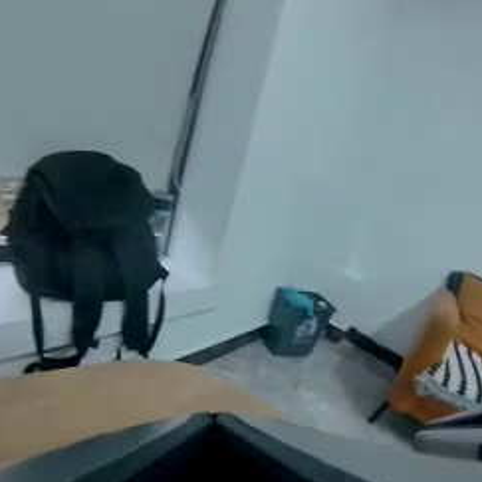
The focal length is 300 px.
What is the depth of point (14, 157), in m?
0.603
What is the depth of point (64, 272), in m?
0.605
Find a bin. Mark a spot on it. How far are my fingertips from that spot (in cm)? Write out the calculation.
Where the fingertips would meet: at (229, 406), depth ≈ 11.0 cm
Bin: at (298, 322), depth ≈ 127.9 cm
Forward = object depth - fingertip depth = 127.9 - 11.0 = 116.9 cm
Right of the fingertips ≈ 38.5 cm
Down from the fingertips ≈ 18.3 cm
Total distance = √(forward² + right² + down²) = √(116.9² + 38.5² + 18.3²) = 124.4 cm
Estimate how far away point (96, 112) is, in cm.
69.6
